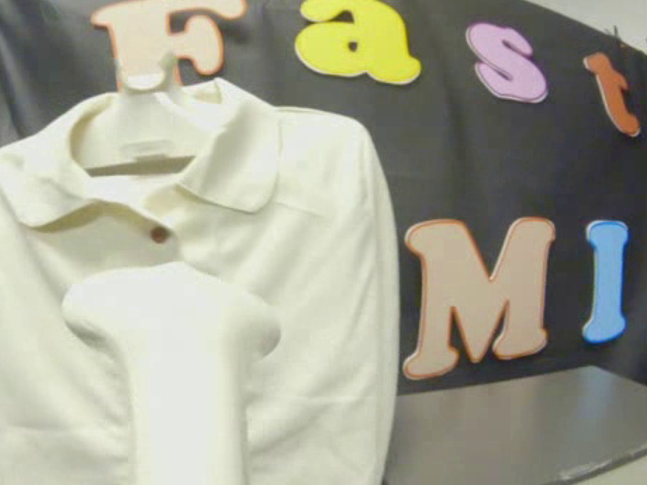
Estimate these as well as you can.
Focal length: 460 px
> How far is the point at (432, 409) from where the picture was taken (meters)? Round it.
0.60
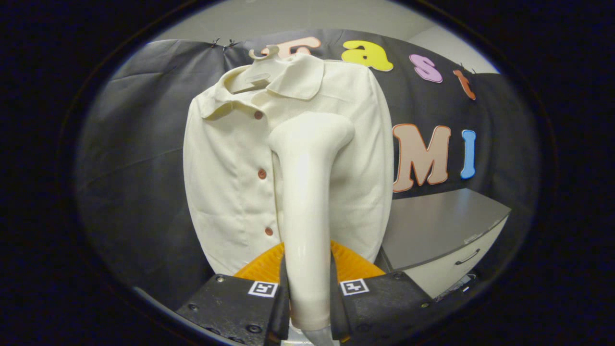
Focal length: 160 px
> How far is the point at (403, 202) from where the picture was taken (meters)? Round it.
0.46
